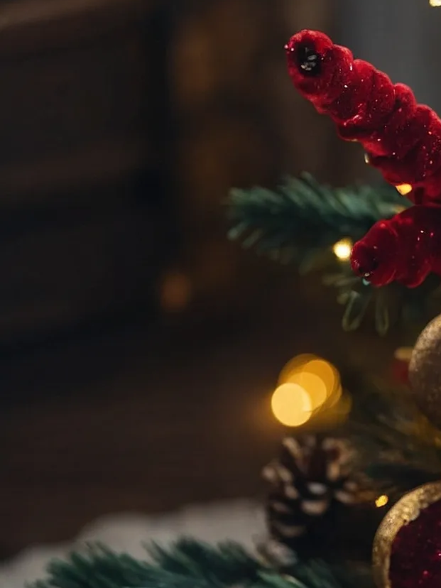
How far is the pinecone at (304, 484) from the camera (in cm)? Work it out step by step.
Edges: (292, 435), (292, 548)
Physical size ≈ 5.7 cm
Size in the image = 548 − 435 = 113 px
Focal length ≈ 2820 px
Depth = focal length × physical size / size in the image = 2820 × 5.7 / 113 = 142.2 cm
